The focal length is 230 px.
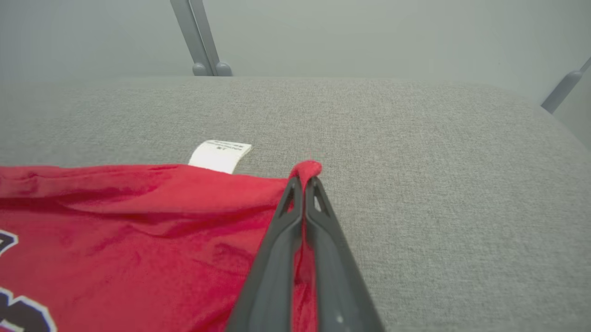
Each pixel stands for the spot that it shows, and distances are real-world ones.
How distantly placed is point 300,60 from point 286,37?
6.6 cm

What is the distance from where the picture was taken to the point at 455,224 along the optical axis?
15.8 centimetres

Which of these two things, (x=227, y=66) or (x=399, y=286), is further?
(x=227, y=66)

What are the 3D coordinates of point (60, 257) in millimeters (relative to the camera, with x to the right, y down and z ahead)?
(-155, 61, 143)

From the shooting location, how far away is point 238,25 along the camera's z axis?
1.770 feet

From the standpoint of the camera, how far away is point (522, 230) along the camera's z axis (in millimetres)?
155

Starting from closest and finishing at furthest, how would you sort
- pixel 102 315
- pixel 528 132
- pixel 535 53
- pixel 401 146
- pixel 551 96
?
pixel 102 315 < pixel 401 146 < pixel 528 132 < pixel 535 53 < pixel 551 96

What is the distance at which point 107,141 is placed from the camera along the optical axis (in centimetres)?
21.9

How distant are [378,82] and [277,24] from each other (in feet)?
1.165

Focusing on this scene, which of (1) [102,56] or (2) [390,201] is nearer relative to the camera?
(2) [390,201]

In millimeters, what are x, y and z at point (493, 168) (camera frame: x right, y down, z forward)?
(169, 2, 191)

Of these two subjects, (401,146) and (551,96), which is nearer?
(401,146)

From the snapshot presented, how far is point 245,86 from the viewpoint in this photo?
29.2 centimetres

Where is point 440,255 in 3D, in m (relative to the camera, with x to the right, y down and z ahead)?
(0.092, 0.057, 0.144)

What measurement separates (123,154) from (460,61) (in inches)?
28.06

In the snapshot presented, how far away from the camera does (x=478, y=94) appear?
0.279 m

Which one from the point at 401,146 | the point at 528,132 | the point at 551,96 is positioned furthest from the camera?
the point at 551,96

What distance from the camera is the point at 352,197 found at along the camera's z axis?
0.564ft

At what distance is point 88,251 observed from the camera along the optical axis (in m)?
0.145

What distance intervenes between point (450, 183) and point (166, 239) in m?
0.212

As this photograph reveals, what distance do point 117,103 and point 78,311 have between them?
9.15 inches

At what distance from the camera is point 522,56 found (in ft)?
1.750

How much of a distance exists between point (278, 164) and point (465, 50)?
24.15 inches
